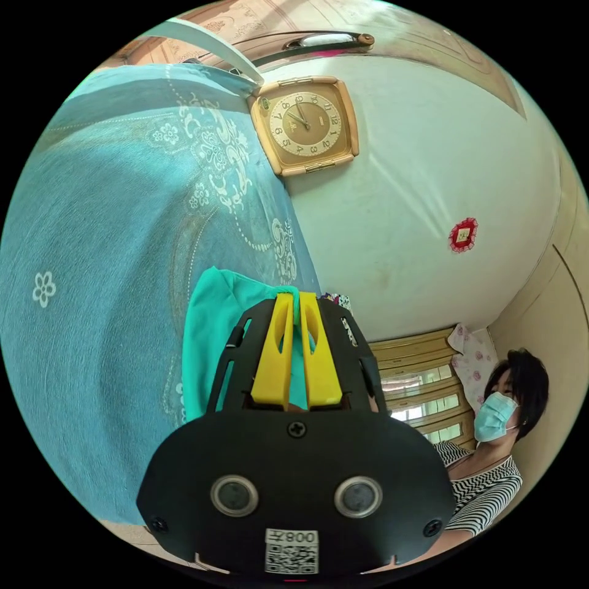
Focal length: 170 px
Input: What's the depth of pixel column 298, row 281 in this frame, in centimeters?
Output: 79.0 centimeters
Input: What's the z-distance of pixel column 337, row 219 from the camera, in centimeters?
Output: 93.9 centimeters
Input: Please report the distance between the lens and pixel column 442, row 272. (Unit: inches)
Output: 46.8 inches
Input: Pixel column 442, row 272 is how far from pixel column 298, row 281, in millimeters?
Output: 1347 millimeters
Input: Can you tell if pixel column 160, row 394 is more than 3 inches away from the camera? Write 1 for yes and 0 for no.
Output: 1
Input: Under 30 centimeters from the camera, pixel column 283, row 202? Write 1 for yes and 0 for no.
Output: 0
